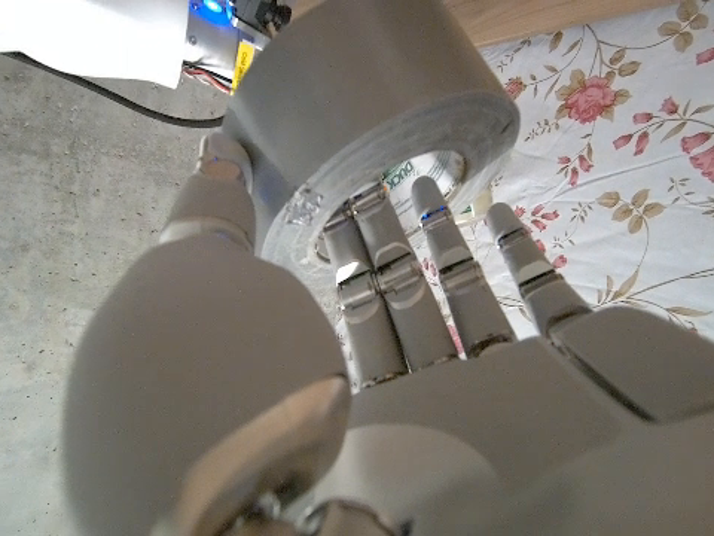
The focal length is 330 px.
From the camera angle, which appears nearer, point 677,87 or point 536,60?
point 677,87

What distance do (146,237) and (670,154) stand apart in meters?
0.98

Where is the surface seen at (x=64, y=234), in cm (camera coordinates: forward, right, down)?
(74.2, -62.3, -6.4)

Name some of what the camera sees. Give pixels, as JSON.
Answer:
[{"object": "tape roll", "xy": [372, 110]}]

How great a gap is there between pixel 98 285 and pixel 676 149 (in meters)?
1.04

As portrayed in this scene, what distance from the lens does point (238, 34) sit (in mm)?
256

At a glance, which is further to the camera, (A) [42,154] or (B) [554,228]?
(A) [42,154]

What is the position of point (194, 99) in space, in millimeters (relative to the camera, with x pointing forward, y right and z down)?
(896, -420, -400)

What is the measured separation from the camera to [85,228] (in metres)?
0.76

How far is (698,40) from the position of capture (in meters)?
0.35

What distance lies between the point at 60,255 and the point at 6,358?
0.21 metres

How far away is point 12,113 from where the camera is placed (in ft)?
2.27

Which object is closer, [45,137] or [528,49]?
[528,49]

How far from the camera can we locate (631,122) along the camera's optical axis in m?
0.39

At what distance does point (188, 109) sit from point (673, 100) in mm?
969

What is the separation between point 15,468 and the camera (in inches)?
28.40

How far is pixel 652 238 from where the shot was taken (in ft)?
1.22

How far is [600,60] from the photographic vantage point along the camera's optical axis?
0.43 metres
